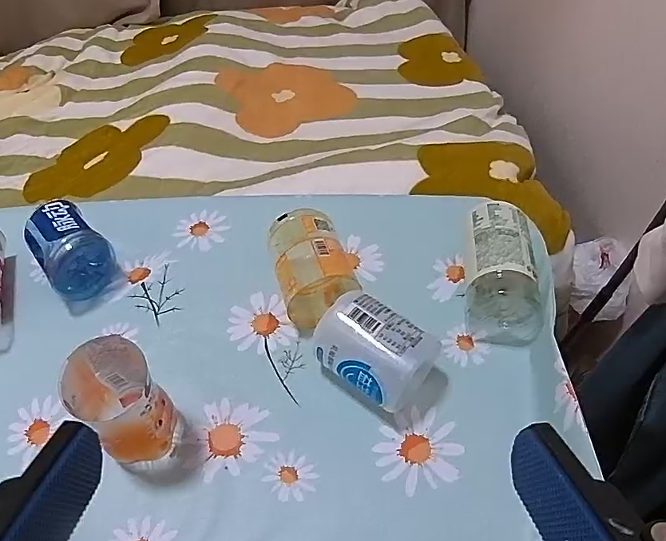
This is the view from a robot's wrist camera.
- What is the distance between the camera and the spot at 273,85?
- 101.2 cm
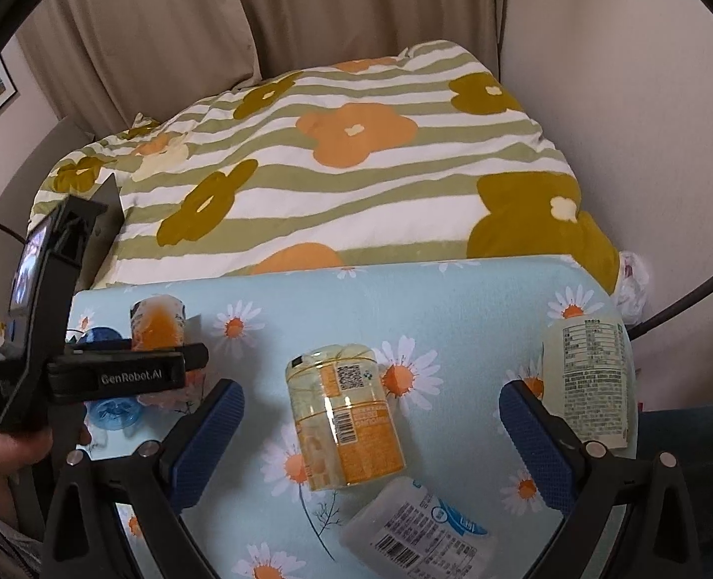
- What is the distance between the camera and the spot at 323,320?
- 24.7 cm
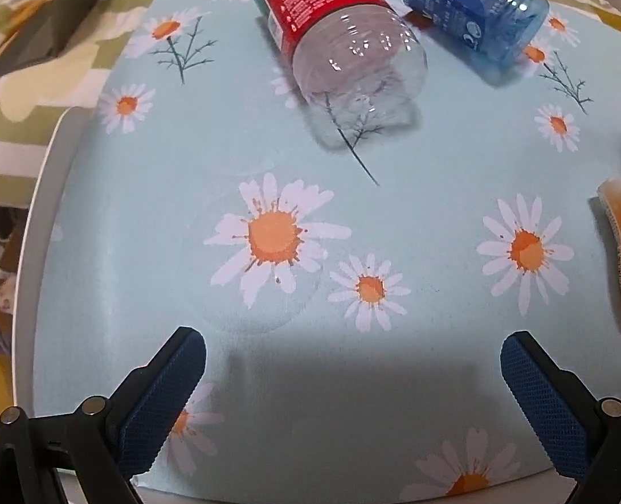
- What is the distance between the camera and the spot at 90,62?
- 44.5 cm
